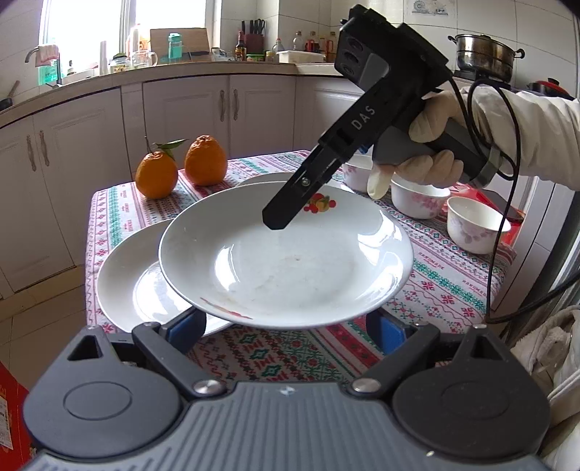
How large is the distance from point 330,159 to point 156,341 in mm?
122

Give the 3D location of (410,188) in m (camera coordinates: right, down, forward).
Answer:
(0.222, -0.098, 0.444)

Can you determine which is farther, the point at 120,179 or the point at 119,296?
the point at 120,179

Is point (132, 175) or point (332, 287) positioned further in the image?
point (132, 175)

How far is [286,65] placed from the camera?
1079mm

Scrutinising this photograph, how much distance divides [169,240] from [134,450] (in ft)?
0.480

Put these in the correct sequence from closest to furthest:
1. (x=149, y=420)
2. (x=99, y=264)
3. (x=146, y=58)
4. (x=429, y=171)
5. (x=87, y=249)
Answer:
(x=149, y=420), (x=429, y=171), (x=99, y=264), (x=87, y=249), (x=146, y=58)

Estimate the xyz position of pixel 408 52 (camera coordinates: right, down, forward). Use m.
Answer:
(0.088, -0.138, 0.144)

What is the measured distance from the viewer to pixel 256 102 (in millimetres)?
1136

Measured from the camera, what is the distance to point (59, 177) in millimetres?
732

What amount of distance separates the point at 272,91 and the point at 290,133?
0.261 metres

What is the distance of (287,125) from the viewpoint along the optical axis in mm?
1306

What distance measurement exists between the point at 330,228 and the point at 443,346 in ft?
0.479

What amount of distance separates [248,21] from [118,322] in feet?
5.849

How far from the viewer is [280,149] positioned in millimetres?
1358

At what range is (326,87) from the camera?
1073mm

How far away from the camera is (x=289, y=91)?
1.207 metres

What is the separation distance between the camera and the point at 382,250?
180 millimetres

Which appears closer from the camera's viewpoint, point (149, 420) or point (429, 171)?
point (149, 420)

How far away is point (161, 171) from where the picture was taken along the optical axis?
404 millimetres

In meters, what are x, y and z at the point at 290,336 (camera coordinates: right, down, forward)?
(0.003, 0.077, 0.215)

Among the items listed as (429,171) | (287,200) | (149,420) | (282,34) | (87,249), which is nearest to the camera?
(149,420)

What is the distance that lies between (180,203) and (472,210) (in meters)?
0.478
